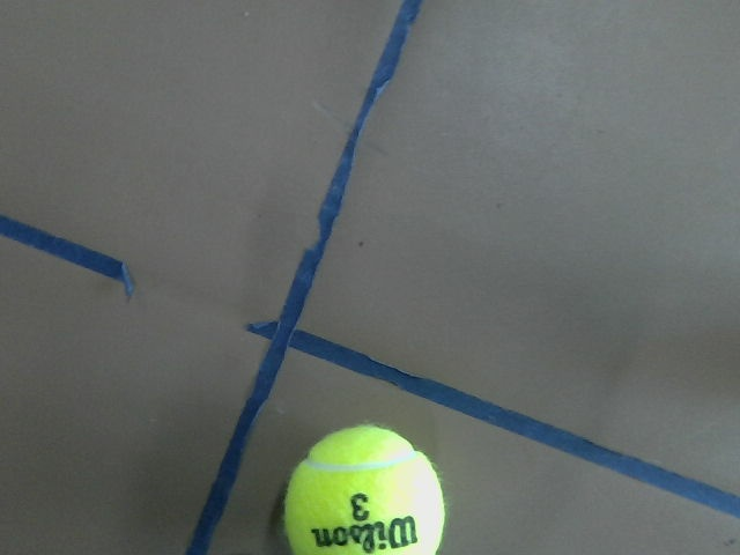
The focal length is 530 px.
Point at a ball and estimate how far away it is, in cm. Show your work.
Pixel: (363, 494)
Edge pixels: (287, 490), (441, 490)
Apparent size = 441 - 287 = 154 px
True size ~ 6.5 cm
Distance from the camera = focal length * true size / apparent size = 530 * 6.5 / 154 = 22.4 cm
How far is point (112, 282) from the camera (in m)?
0.28
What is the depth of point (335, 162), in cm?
28.2
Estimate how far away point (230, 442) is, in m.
0.27
